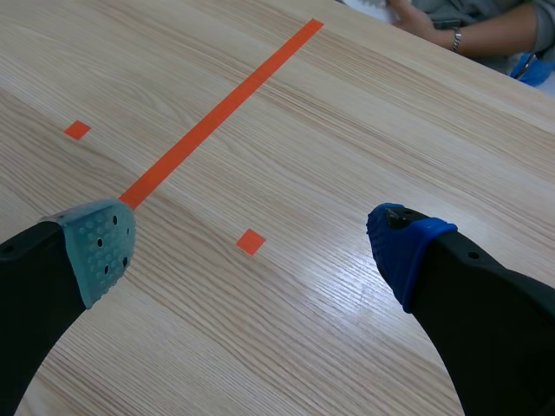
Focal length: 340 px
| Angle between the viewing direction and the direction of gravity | 29° |
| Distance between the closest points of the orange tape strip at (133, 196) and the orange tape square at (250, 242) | 9.7 centimeters |
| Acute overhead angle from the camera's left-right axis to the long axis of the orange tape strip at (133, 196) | 57° |
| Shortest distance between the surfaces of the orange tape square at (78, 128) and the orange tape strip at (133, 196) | 8.3 centimeters |
